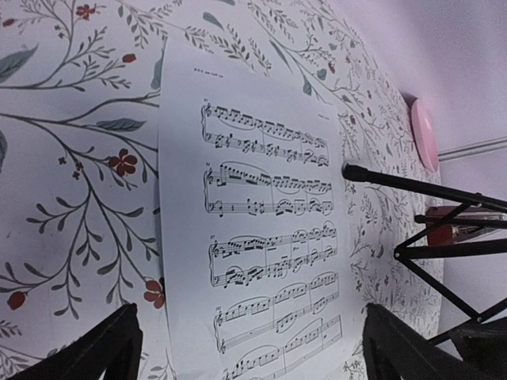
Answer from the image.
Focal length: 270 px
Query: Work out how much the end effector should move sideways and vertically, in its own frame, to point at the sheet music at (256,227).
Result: right: 0.3 cm and down: 2.3 cm
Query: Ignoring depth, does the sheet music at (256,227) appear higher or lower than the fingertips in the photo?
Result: higher
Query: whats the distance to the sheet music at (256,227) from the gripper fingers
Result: 10.3 cm
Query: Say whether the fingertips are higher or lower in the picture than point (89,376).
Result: higher
